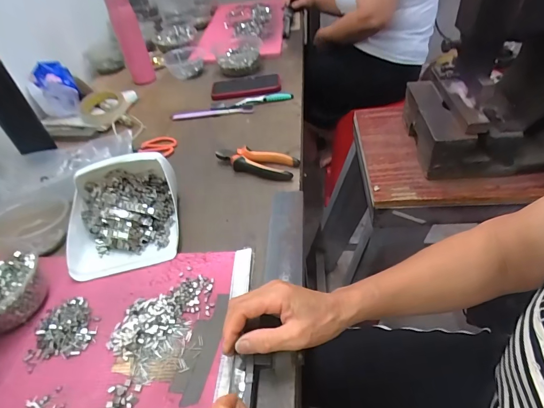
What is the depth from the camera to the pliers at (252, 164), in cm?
60.6
